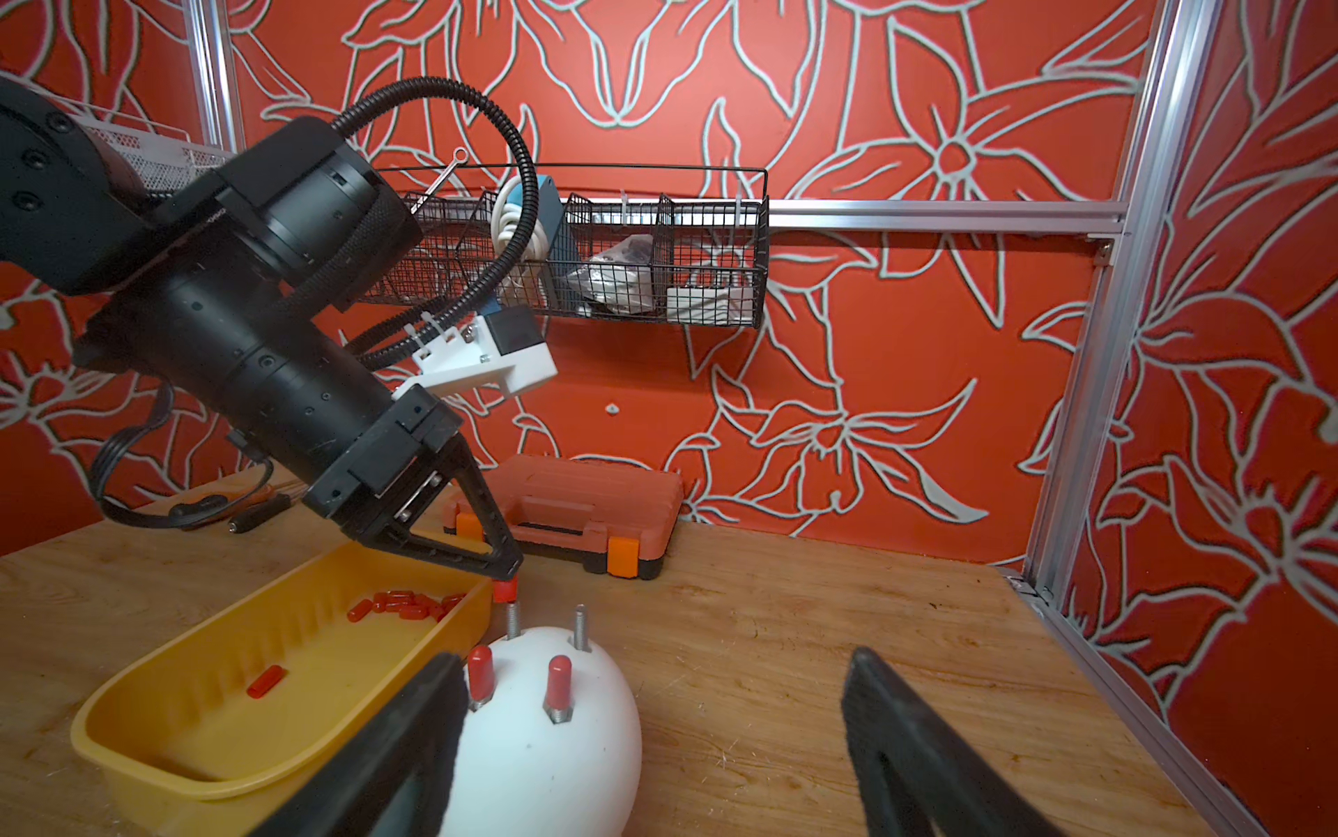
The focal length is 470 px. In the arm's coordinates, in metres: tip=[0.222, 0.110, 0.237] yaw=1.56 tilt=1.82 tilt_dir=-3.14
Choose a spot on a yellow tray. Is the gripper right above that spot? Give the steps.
Yellow tray: at (202, 754)
Going straight down, the gripper lands: below the picture
Offset right in the picture ≈ -0.296 m
Offset up in the picture ≈ 0.176 m
Picture right, in the arm's axes = (cos(yaw), sin(yaw)) = (cos(1.56), sin(1.56)) = (0.011, 1.000)
Picture up, in the arm's axes = (-sin(yaw), cos(yaw)) = (-1.000, 0.011)
Move = offset right × picture right + offset up × picture up = -0.296 × (0.011, 1.000) + 0.176 × (-1.000, 0.011) = (-0.179, -0.294) m
New position = tip + move = (0.222, 0.110) + (-0.179, -0.294) = (0.043, -0.184) m
Length of the move = √((-0.179)² + (-0.294)²) = 0.344 m
Lined up (within 0.02 m)? 0.344 ≥ 0.02, so no
